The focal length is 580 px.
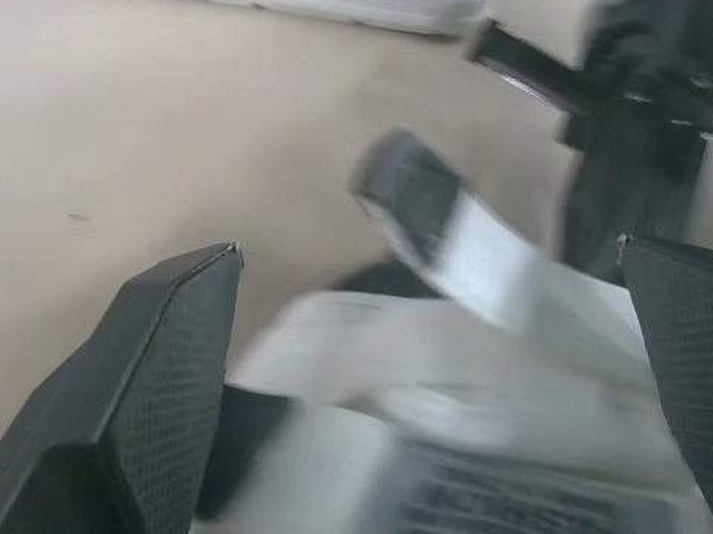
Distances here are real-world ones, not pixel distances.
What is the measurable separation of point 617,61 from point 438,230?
0.112 meters

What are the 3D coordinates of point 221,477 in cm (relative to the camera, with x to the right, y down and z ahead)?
(-2.0, 3.2, 9.1)

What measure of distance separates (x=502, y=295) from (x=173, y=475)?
0.210 feet

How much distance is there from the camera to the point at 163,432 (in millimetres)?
69

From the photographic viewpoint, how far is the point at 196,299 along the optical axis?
80mm

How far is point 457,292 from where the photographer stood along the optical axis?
0.344ft

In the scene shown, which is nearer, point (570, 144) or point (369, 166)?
point (369, 166)

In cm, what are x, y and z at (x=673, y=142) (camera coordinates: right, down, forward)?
(9.3, -3.6, 16.3)

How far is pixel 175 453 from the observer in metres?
0.072

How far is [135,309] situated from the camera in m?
0.071

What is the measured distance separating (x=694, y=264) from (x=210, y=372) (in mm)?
70

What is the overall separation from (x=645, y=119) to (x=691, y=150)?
1.6cm

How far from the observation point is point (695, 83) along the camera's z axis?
0.480 feet

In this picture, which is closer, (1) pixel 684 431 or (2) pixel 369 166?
(1) pixel 684 431

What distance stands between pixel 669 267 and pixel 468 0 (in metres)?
0.251

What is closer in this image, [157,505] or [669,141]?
[157,505]

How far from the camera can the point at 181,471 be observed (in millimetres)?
74

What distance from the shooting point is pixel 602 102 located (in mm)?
179

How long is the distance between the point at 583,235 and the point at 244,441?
11.6cm

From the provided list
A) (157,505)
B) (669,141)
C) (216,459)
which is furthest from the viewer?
(669,141)

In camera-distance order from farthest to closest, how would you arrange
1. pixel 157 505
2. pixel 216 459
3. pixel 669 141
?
pixel 669 141 → pixel 216 459 → pixel 157 505

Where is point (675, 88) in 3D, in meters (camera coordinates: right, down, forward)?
(0.087, -0.049, 0.152)

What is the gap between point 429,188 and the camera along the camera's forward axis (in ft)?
0.356
